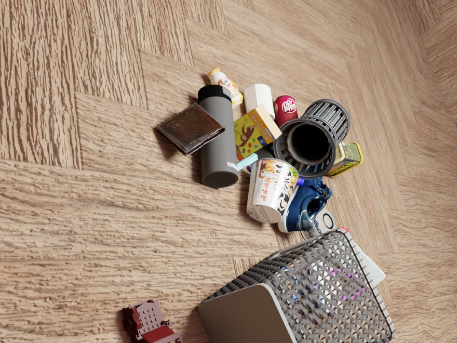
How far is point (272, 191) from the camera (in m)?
1.101
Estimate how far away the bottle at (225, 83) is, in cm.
122.9
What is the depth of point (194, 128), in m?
1.030
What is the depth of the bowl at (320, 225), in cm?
131.3
